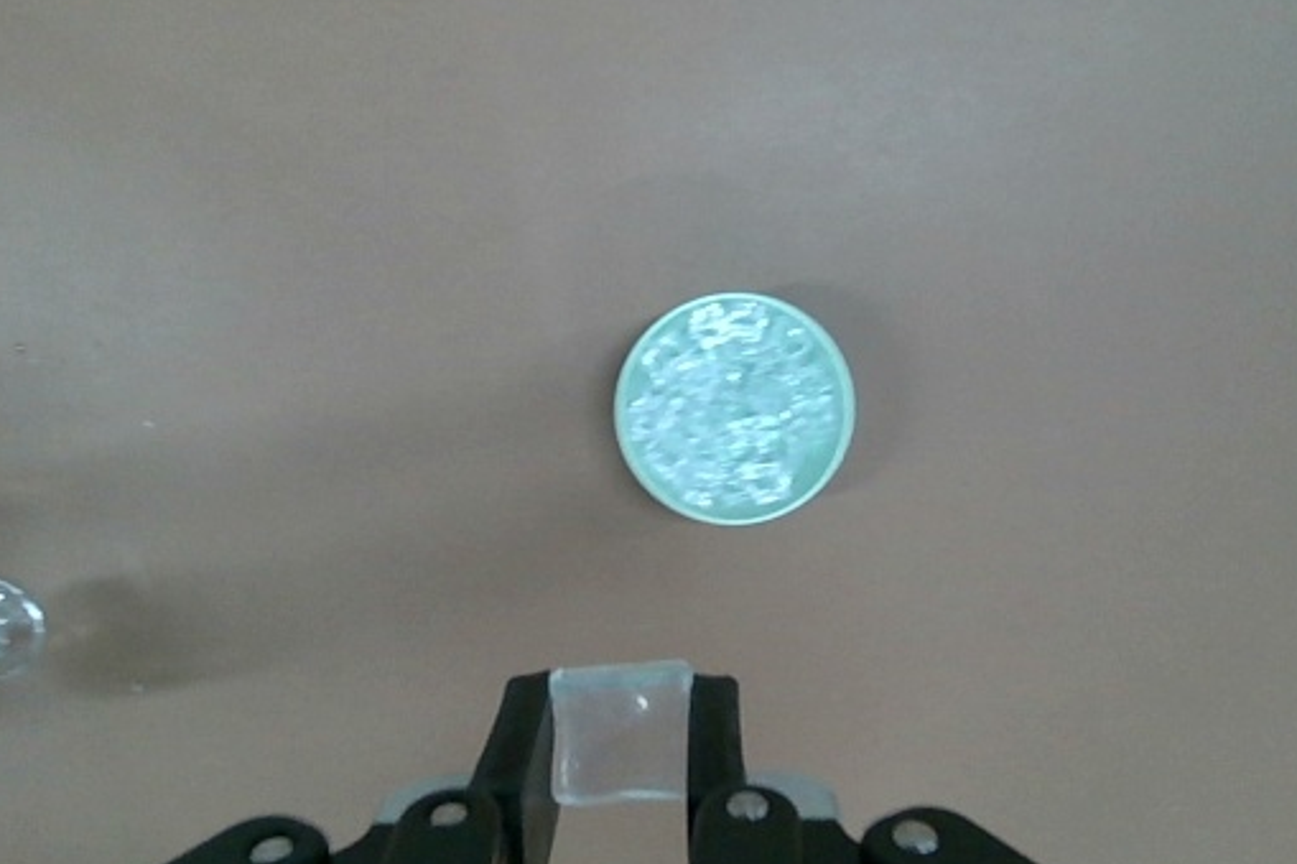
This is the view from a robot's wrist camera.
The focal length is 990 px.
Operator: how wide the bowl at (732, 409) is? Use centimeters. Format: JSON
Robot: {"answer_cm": 13.8}
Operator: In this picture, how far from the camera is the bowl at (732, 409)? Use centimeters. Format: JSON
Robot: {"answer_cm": 58.3}
